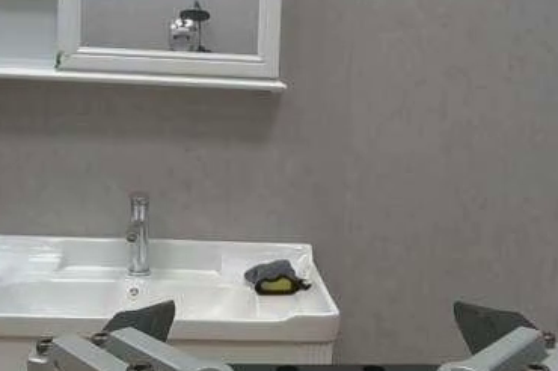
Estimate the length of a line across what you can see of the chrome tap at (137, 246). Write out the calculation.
Physical span ~ 19.0 cm
Endpoints: (136, 193), (138, 275)
Span in pixels = sqrt((138 - 136)**2 + (275 - 193)**2) = 82 px
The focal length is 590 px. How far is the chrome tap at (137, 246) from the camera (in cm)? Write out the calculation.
Distance = focal length * physical span / span in pixels = 590 * 19.0 / 82 = 136.7 cm
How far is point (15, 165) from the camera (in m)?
1.387
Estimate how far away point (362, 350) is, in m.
1.502
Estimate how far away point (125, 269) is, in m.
1.390
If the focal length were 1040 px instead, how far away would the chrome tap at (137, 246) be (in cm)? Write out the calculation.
Distance = focal length * physical span / span in pixels = 1040 * 19.0 / 82 = 241.0 cm
